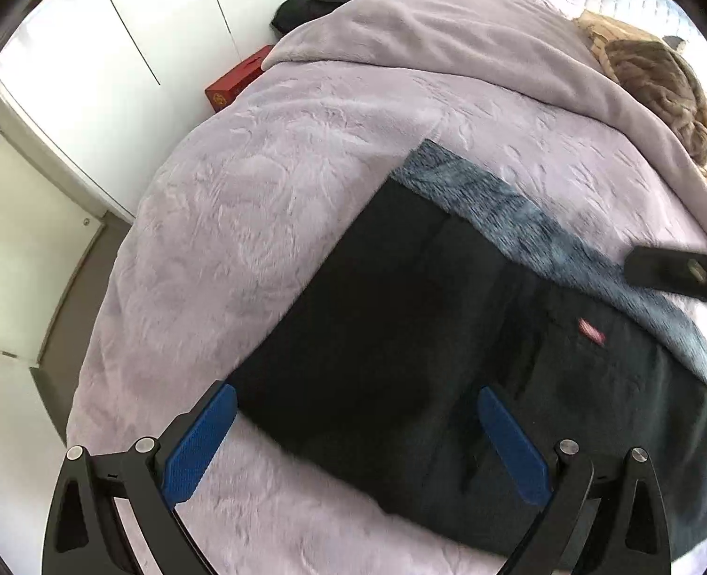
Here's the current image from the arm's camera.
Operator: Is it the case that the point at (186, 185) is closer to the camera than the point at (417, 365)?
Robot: no
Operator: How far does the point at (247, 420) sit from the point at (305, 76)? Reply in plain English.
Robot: Looks like 288 millimetres.
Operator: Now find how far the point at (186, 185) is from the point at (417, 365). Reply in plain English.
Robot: Close to 202 millimetres.
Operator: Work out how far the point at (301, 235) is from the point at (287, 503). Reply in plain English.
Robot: 140 millimetres or so.
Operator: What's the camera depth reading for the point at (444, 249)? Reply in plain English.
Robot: Close to 144 millimetres.
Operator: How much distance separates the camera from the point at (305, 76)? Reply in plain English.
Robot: That's 224 millimetres.
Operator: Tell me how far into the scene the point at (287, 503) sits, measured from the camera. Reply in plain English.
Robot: The depth is 108 millimetres.
